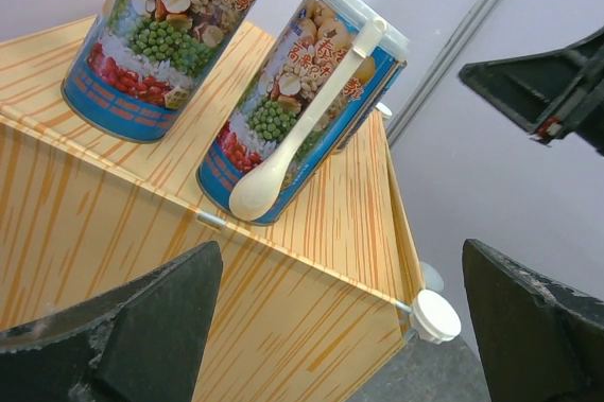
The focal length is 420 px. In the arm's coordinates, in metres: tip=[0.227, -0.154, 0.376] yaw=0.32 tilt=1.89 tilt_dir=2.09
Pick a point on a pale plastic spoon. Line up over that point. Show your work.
Pale plastic spoon: at (308, 122)
Going straight down, the gripper lands at: (249, 371)
Gap right in the picture ~ -0.023 m (as if seen from straight overhead; perspective puts the point's pixel right of the landing spot)
Gap up in the picture ~ 0.097 m
Picture right, in the arm's axes = (cos(yaw), sin(yaw)) = (cos(0.32), sin(0.32)) = (0.949, 0.315)
Picture up, in the arm's axes = (-sin(yaw), cos(yaw)) = (-0.315, 0.949)
Move = gap right * picture right + gap up * picture up = -0.023 * (0.949, 0.315) + 0.097 * (-0.315, 0.949) = (-0.052, 0.085) m
Target = tip + move = (0.227, -0.154) + (-0.052, 0.085) = (0.175, -0.069) m
Length of the move = sqrt((-0.052)**2 + 0.085**2) = 0.100 m
Already lined up (within 0.02 m)? 0.100 >= 0.02, so no
